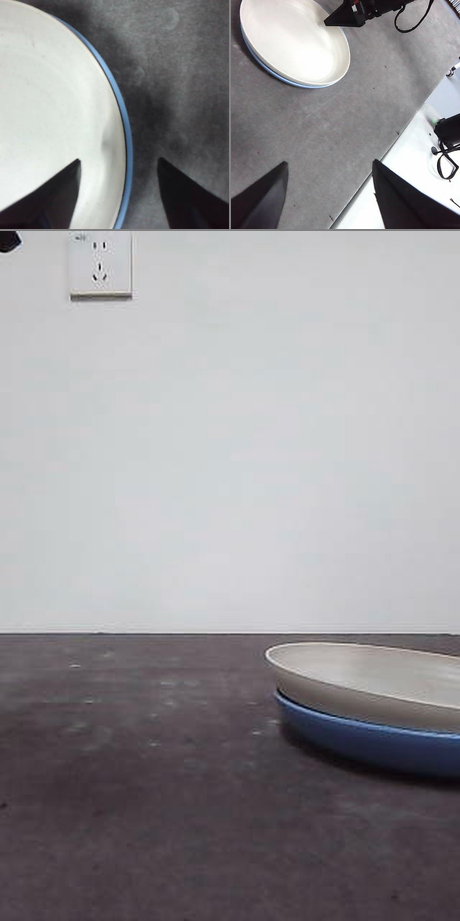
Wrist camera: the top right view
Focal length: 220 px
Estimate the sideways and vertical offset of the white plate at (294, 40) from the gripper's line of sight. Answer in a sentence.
To aim the arm at the white plate at (294, 40), jog it 0.067 m to the left and 0.060 m up.

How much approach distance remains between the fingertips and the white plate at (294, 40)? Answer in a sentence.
The gripper's remaining advance to be level with the white plate at (294, 40) is 0.314 m.

